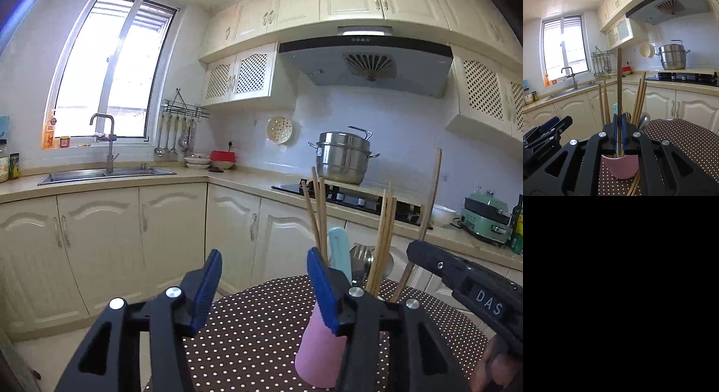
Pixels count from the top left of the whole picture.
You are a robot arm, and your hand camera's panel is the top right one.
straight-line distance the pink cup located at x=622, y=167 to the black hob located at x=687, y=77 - 0.77 metres
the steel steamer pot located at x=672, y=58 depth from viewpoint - 0.70 metres
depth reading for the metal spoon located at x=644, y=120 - 0.19 metres
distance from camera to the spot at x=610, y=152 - 0.07 metres
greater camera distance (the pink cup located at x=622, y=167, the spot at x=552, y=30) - the spot at x=552, y=30
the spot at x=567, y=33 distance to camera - 1.22 metres
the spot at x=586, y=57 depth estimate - 1.51 metres
